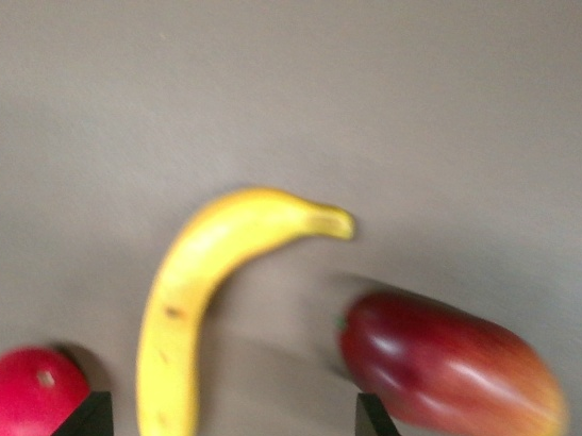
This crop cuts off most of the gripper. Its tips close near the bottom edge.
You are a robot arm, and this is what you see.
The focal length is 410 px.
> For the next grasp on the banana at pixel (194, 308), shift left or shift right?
left
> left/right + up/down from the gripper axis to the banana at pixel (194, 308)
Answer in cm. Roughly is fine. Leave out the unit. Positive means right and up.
[-3, 3]
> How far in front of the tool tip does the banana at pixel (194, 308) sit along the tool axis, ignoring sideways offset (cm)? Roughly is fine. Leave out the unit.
7
